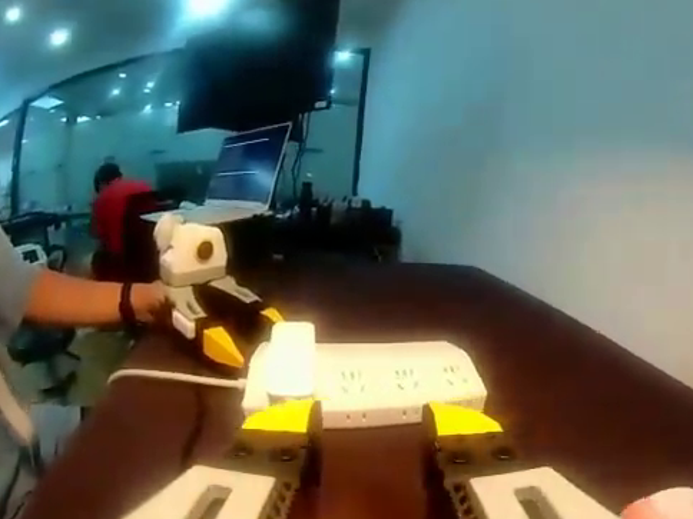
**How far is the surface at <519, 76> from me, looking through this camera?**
around 573 millimeters

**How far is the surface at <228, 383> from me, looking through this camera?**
around 243 millimeters

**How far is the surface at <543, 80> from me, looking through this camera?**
around 492 millimeters

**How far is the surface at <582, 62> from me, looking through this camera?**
around 367 millimeters

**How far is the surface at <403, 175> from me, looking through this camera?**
around 1450 millimeters

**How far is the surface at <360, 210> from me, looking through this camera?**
around 1458 millimeters

